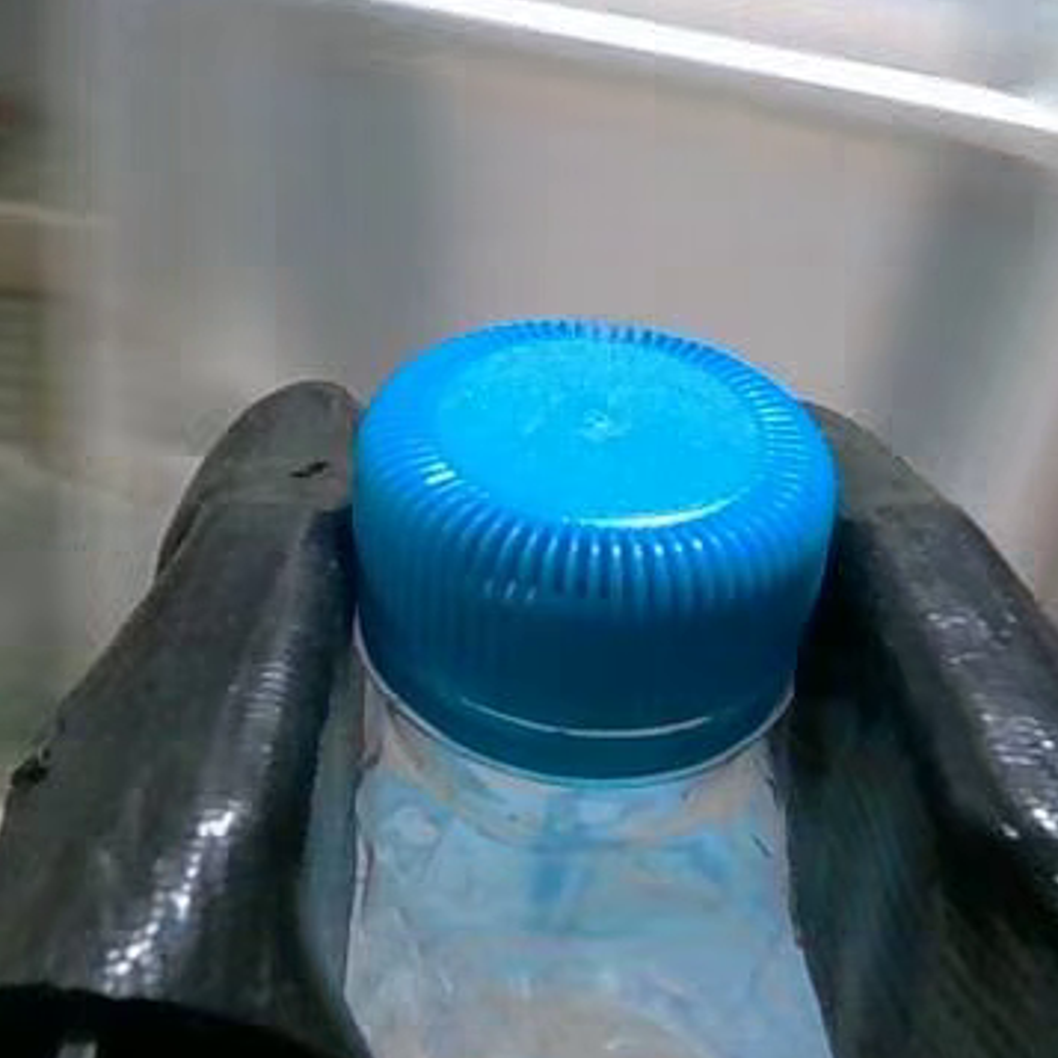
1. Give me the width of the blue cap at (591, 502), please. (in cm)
Roughly 3 cm
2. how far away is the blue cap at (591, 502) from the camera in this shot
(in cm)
Roughly 7 cm
